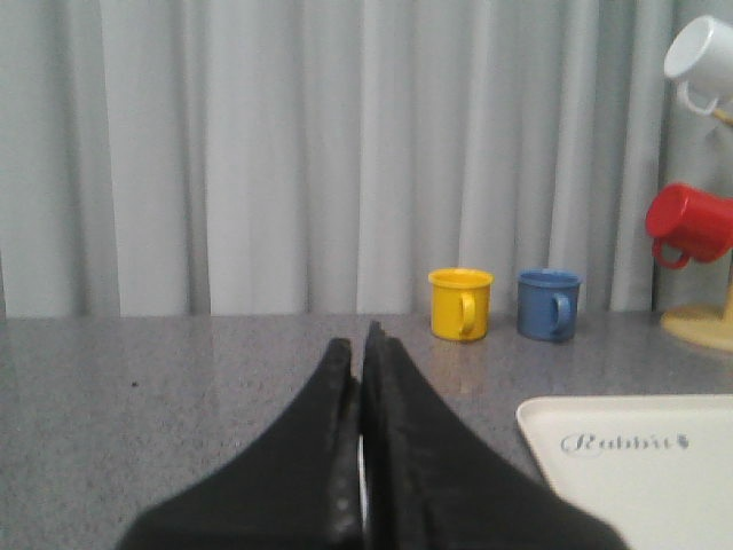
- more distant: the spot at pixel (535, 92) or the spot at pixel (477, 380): the spot at pixel (535, 92)
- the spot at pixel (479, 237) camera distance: 0.739 m
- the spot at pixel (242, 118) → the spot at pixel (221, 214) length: 0.126 m
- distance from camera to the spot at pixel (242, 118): 0.710 m
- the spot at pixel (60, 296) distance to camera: 0.759 m
